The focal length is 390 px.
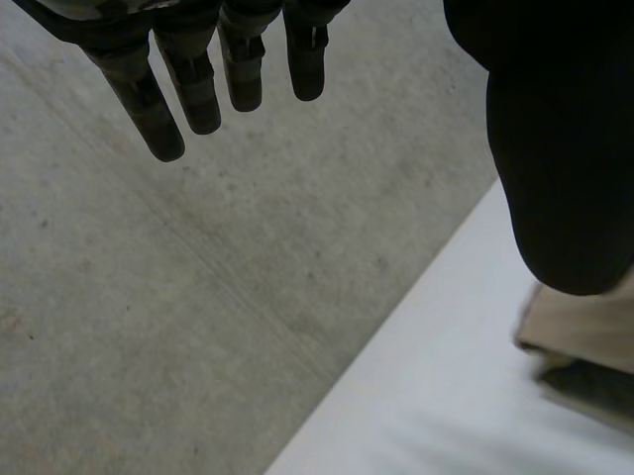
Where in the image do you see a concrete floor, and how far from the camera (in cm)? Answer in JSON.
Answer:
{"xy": [150, 298], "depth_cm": 58.3}

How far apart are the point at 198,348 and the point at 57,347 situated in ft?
0.616

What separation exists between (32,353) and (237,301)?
28.3 cm

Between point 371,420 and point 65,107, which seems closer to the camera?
point 371,420

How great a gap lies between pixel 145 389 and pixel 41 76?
0.509m

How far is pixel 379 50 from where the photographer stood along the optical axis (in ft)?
2.695

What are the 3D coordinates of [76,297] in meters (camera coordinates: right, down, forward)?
(-0.346, 0.081, 0.554)

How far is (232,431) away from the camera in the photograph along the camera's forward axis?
1.893 ft

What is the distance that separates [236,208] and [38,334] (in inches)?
13.10

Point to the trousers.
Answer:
(580,321)

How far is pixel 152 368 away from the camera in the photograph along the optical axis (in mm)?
563

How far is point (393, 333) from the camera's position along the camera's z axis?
60.8 centimetres

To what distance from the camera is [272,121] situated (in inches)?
27.93

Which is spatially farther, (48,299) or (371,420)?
(48,299)

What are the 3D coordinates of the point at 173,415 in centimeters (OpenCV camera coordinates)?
(-20.9, 25.3, 55.9)

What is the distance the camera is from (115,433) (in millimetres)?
532

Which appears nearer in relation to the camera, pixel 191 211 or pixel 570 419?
pixel 570 419

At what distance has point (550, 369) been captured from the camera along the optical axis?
30.3 centimetres

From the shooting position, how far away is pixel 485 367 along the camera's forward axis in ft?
1.194
